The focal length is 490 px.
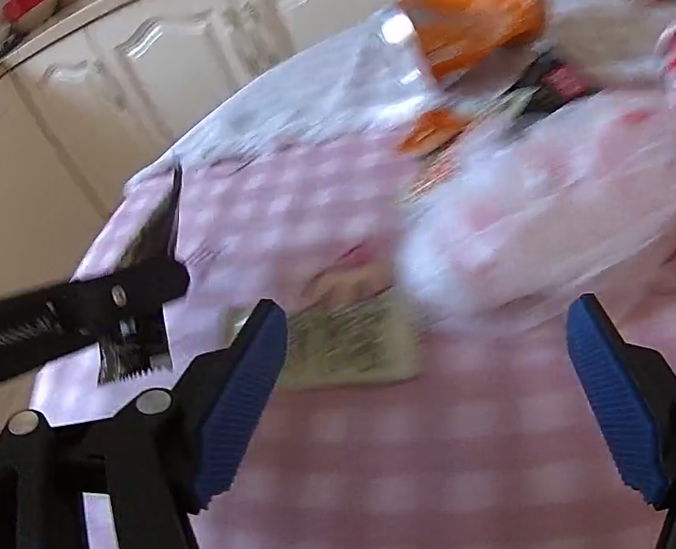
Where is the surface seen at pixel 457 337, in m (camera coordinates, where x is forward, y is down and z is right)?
(0.168, 0.023, 0.041)

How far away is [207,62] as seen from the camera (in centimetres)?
88.4

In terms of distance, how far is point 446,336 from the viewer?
171 millimetres

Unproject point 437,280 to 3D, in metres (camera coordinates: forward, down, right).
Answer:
(0.152, 0.002, 0.031)

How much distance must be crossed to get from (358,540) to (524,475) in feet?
0.18

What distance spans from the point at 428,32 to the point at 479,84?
41mm

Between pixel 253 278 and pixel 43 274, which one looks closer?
pixel 253 278

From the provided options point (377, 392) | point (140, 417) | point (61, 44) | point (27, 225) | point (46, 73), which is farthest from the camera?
point (27, 225)

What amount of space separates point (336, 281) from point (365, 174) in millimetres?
68

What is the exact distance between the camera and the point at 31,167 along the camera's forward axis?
1179 millimetres

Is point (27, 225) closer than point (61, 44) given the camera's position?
No

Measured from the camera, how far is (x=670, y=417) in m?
0.07

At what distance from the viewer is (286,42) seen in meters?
0.80

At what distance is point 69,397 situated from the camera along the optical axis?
22.2 cm

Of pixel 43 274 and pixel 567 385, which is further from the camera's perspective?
pixel 43 274

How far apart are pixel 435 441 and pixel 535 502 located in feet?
0.12

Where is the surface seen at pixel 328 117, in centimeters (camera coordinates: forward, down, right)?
(29.2, -9.6, -0.7)

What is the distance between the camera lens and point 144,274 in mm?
169

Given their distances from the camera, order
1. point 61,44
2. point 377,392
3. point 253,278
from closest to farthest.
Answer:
1. point 377,392
2. point 253,278
3. point 61,44

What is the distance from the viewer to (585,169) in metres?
0.14

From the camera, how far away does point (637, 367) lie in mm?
79

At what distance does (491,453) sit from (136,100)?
1117mm

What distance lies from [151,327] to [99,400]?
0.07 m
